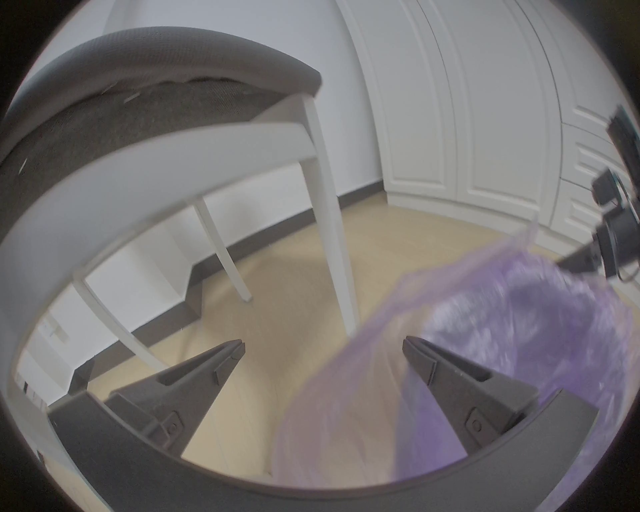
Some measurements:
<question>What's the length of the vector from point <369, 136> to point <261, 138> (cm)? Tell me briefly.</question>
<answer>116 centimeters or so.</answer>
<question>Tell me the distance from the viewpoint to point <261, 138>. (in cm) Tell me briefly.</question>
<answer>Somewhere near 11 centimeters.</answer>
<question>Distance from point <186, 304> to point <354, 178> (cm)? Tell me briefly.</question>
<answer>About 107 centimeters apart.</answer>
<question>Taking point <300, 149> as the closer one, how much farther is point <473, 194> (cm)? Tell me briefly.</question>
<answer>Just about 37 centimeters.</answer>
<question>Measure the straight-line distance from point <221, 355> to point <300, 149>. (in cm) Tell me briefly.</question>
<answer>Just about 17 centimeters.</answer>
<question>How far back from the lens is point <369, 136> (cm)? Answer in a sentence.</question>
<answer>The camera is 96 centimeters from point <369, 136>.</answer>
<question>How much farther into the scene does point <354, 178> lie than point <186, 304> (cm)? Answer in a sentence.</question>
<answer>Point <354, 178> is 55 centimeters farther back.</answer>
